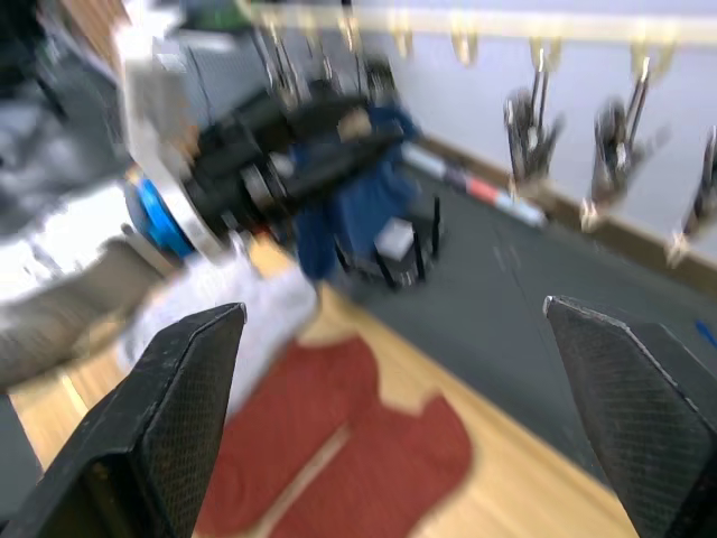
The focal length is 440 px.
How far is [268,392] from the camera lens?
1.304ft

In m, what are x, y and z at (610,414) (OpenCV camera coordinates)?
(0.047, 0.027, 0.081)

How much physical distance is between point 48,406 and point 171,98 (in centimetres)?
36.6

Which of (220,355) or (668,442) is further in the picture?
(220,355)

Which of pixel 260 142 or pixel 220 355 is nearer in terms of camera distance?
pixel 220 355

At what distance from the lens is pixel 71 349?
244 mm

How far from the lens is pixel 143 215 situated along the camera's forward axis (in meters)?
0.24

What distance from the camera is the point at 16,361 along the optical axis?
0.756 feet

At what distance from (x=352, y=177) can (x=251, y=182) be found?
56 mm

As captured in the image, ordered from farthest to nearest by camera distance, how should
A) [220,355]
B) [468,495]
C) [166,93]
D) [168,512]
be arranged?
[468,495] → [166,93] → [220,355] → [168,512]

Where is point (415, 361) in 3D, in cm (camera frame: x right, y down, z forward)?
(5.0, 8.5, 39.2)

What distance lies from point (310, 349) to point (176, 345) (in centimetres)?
34.9

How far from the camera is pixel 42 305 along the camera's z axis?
229 mm

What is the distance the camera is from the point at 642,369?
7.1cm

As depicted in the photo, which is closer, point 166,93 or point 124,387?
point 124,387

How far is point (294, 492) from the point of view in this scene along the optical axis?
343 millimetres

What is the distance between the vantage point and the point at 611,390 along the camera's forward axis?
8.0cm

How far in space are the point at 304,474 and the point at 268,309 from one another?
16.2cm

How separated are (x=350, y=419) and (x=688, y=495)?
0.33 metres

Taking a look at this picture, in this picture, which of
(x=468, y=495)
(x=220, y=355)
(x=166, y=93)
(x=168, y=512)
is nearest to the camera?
(x=168, y=512)

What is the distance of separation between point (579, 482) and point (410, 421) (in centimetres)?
12.7

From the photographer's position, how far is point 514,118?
213 mm

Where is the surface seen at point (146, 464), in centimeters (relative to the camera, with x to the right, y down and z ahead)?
(-2.9, 2.7, 5.9)
